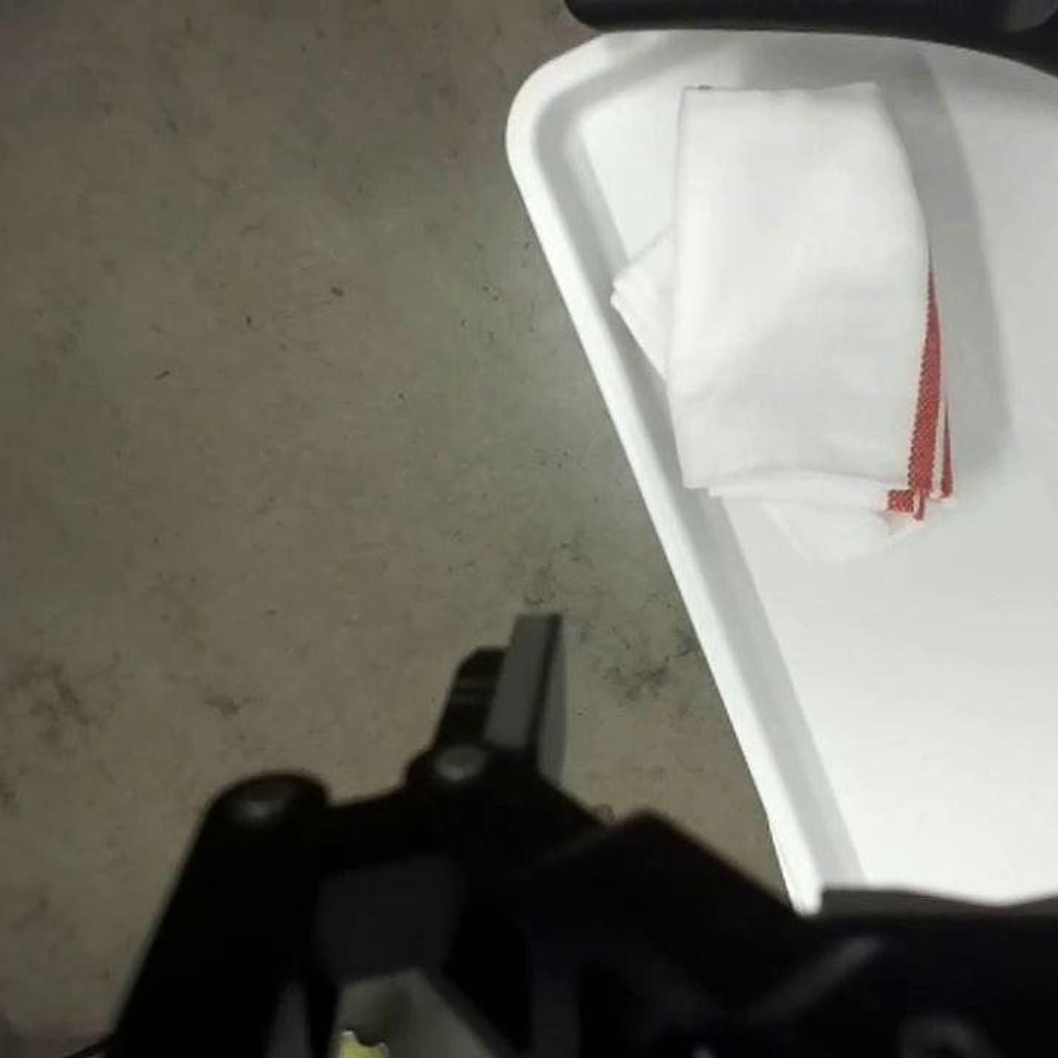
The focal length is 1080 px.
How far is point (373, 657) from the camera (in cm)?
142.2
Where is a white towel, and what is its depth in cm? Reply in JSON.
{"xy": [803, 296], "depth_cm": 37.5}
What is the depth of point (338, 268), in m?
1.283
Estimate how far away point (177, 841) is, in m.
1.599
